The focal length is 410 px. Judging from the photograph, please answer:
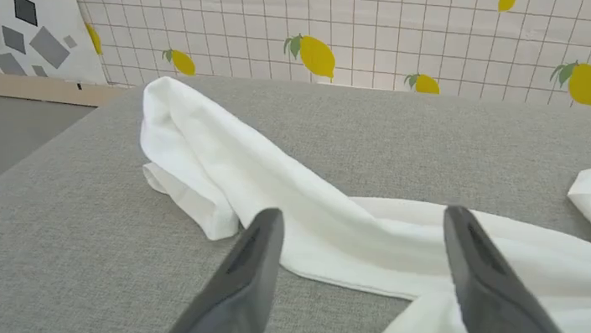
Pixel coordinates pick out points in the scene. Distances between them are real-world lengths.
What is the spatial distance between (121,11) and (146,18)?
62 millimetres

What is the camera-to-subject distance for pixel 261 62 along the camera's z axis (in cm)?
100.6

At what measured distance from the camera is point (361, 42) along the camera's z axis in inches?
35.68

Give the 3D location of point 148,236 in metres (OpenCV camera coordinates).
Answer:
(-0.090, 0.043, 0.264)

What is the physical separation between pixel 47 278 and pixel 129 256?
45 mm

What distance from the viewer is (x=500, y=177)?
283 mm

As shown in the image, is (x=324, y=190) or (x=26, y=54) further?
(x=26, y=54)

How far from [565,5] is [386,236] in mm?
792

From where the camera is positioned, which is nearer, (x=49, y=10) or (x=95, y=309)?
(x=95, y=309)

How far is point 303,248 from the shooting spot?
0.759 ft

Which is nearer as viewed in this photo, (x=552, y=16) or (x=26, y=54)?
(x=552, y=16)

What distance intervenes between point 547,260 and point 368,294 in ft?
0.311

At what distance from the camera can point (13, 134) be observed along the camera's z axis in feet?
3.713

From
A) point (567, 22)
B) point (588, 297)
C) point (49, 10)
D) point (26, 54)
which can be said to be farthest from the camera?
point (26, 54)

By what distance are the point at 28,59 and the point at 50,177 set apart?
105.7 cm

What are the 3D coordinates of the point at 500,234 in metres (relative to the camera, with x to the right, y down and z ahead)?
(0.116, 0.038, 0.219)

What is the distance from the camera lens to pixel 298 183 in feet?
0.736

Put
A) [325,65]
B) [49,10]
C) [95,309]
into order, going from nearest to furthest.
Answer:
[95,309]
[325,65]
[49,10]

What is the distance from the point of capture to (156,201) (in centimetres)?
29.4

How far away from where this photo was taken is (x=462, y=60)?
33.96 inches

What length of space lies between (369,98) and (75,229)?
0.907 ft

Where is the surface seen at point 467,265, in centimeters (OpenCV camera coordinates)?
(4.0, 2.3, 9.2)

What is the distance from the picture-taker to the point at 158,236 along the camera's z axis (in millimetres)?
262
